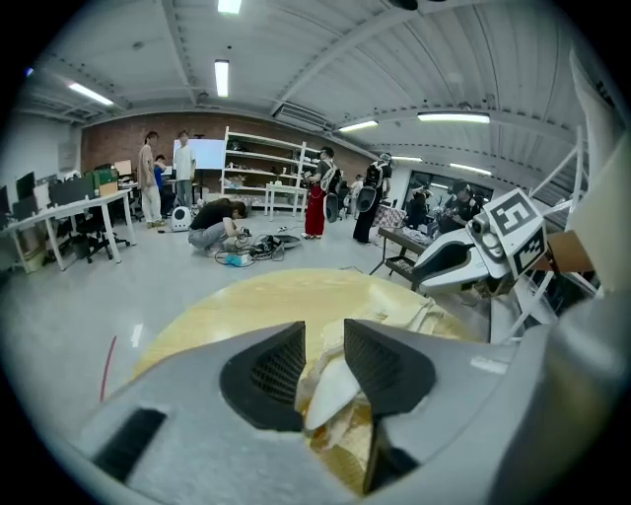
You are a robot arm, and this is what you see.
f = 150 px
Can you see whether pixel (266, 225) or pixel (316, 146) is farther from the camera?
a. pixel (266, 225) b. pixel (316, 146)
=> b. pixel (316, 146)
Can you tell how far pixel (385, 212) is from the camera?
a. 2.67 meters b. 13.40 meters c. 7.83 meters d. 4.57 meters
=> a. 2.67 meters
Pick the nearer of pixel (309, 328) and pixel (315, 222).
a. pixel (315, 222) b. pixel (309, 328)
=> b. pixel (309, 328)
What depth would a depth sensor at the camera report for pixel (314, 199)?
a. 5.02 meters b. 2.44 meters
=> b. 2.44 meters
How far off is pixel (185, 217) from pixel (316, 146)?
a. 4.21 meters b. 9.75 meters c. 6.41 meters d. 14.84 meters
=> a. 4.21 meters
